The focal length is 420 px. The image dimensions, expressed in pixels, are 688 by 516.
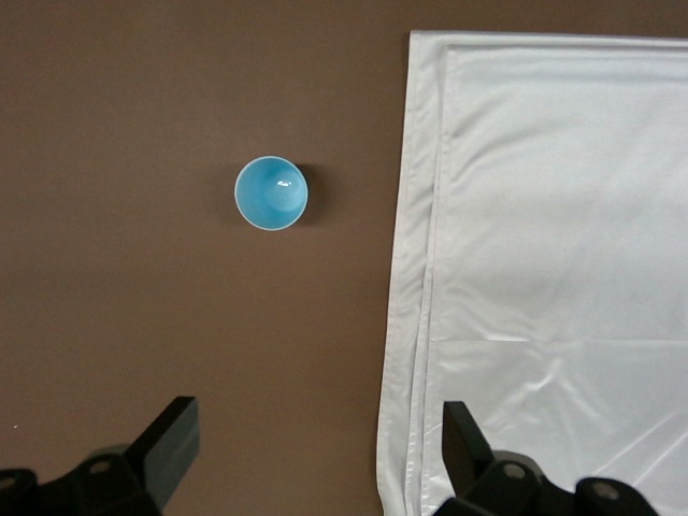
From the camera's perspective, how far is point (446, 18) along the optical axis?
465mm

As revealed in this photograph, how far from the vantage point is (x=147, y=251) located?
53.1 centimetres

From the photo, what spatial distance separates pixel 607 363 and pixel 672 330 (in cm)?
8.9

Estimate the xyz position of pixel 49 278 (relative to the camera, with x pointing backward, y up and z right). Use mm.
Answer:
(-542, -21, -391)

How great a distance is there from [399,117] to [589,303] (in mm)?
335

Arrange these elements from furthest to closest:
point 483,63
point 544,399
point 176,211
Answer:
point 544,399 → point 176,211 → point 483,63

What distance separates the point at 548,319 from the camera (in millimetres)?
532

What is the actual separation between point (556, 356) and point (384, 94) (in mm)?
398

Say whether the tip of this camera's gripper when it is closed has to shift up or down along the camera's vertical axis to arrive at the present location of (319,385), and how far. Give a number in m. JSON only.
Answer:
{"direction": "down", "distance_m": 0.103}

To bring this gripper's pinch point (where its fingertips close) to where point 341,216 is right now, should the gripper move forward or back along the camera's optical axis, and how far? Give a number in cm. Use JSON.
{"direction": "forward", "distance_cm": 35.1}

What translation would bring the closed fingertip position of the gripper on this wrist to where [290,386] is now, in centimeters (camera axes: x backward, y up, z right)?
(-40.0, -10.5, -6.6)

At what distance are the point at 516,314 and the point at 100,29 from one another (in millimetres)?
607

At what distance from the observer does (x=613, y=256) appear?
1.683 ft

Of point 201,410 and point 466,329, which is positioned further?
point 201,410

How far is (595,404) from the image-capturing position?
1.822ft

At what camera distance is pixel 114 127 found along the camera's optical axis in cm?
50.0

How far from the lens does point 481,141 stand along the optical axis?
0.489 m

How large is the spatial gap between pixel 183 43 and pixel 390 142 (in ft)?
0.875

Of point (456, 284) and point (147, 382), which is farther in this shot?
point (147, 382)

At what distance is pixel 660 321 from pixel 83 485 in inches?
24.91

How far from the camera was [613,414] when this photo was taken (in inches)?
21.95

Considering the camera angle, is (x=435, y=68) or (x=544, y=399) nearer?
(x=435, y=68)

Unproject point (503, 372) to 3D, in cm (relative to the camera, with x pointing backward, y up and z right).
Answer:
(-54.9, -14.5, 20.7)

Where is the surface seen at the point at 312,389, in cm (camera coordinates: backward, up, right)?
(-56.4, -17.2, -4.7)

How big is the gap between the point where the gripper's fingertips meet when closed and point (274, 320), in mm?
391

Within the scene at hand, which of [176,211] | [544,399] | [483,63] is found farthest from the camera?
[544,399]

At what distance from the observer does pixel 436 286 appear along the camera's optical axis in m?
0.528
